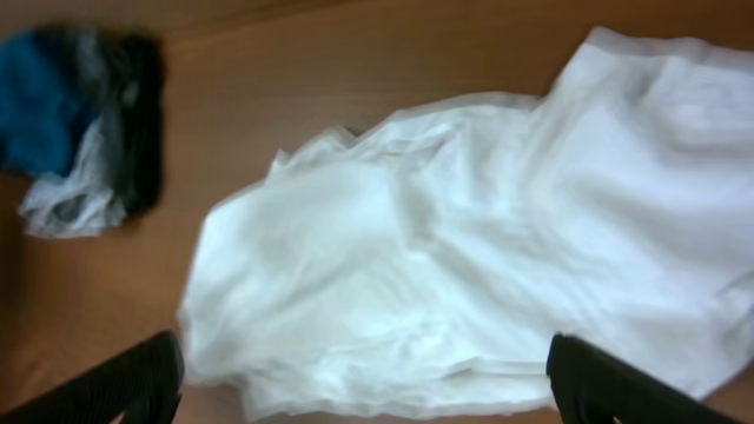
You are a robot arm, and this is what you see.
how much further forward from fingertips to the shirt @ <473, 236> roughly 19.8 cm
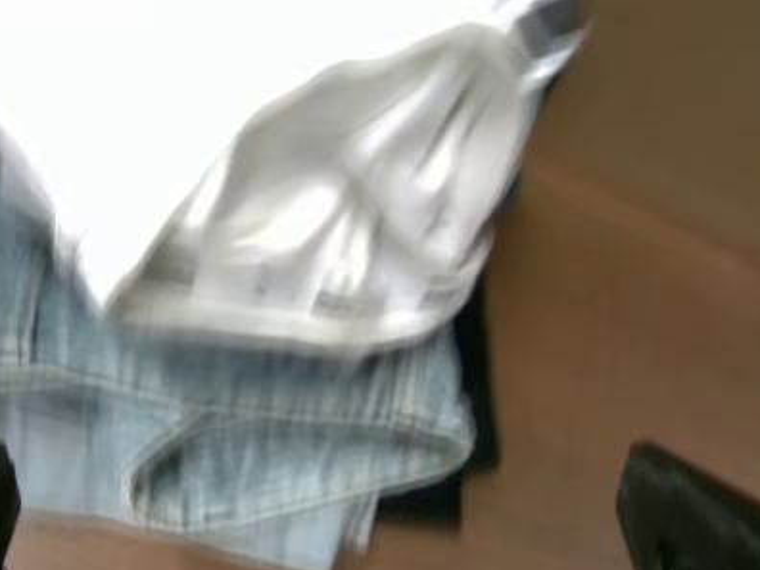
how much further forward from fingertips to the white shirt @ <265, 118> roughly 13.3 cm
